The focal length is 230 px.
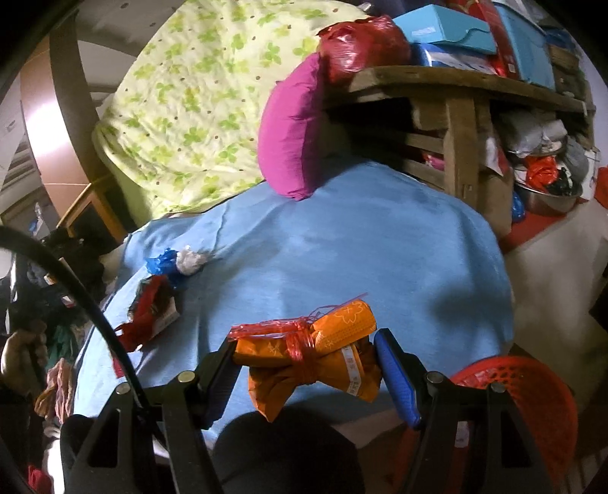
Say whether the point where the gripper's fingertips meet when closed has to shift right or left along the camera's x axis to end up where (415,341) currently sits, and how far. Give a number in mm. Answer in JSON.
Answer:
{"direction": "right", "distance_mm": 111}

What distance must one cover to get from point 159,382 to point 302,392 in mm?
218

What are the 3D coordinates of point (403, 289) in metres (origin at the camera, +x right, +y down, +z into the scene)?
(0.111, 0.026, 0.255)

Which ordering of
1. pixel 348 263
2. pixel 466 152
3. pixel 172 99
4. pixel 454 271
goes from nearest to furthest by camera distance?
pixel 454 271 → pixel 348 263 → pixel 466 152 → pixel 172 99

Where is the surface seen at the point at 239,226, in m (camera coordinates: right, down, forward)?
(-0.166, -0.098, 0.544)

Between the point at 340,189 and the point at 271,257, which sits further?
the point at 340,189

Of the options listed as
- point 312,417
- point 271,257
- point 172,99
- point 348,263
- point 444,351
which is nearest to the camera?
point 312,417

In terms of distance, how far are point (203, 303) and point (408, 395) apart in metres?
0.35

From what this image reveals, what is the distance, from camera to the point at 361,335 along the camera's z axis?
11.2 cm

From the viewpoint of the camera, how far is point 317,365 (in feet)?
0.36

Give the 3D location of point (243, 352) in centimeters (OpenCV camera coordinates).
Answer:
(-3.1, 4.1, 10.4)

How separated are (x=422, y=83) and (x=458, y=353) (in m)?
0.48

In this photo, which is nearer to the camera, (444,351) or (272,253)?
(444,351)

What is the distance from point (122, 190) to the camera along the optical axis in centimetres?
94.2

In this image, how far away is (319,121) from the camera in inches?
18.77

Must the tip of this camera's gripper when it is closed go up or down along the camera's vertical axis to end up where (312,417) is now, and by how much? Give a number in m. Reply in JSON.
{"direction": "down", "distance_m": 0.096}

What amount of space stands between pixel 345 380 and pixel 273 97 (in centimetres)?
66.3

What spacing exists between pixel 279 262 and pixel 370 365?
0.28 metres

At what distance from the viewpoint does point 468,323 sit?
8.32 inches

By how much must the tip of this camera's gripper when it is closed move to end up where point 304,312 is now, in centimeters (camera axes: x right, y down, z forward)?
(-0.4, 1.9, 14.9)

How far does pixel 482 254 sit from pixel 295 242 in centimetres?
29.8

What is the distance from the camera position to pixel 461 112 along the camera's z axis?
373 mm

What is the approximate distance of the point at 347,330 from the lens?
112mm

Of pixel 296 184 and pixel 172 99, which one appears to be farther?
pixel 172 99

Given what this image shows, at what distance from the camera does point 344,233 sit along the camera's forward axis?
0.37 meters

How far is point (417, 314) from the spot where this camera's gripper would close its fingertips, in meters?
0.16

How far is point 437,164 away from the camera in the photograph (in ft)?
2.18
